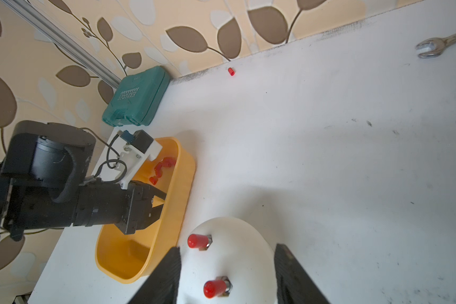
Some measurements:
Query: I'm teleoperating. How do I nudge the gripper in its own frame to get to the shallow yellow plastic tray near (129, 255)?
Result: Left by 20 cm, then down by 25 cm, then forward by 18 cm
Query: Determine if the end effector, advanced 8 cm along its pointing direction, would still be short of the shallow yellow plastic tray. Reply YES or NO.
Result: YES
